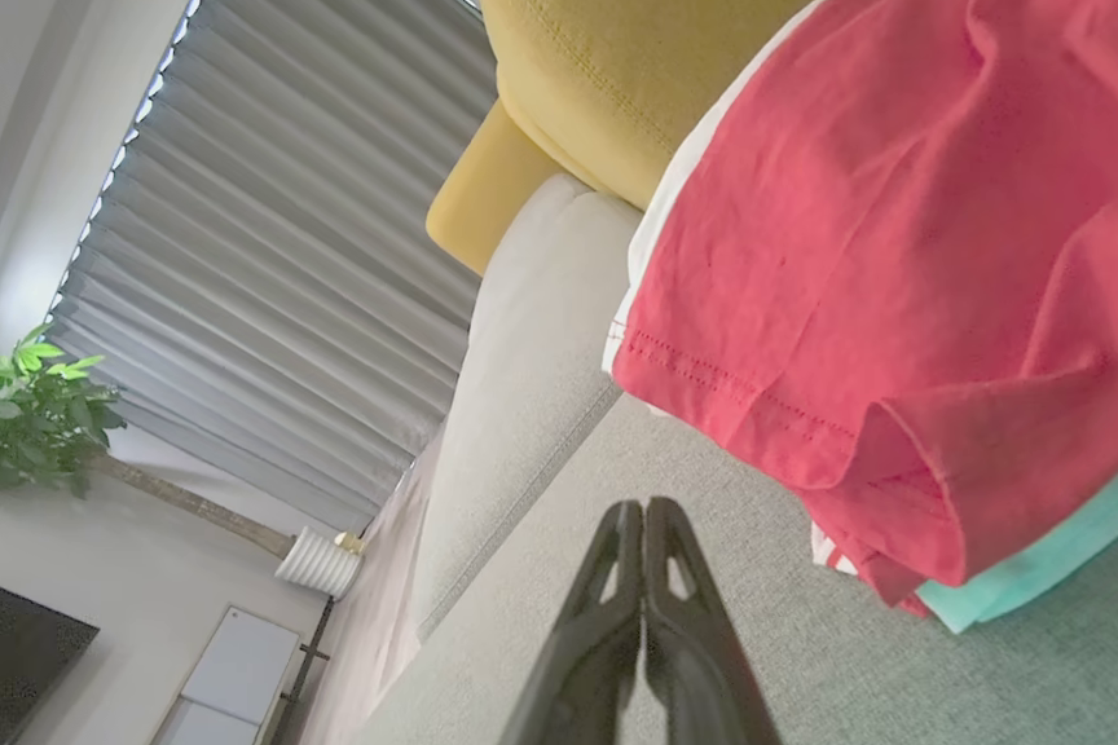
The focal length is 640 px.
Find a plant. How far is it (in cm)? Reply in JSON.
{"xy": [22, 413], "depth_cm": 278.6}
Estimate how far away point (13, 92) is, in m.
2.541
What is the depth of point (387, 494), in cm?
415.8
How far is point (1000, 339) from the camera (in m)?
0.136
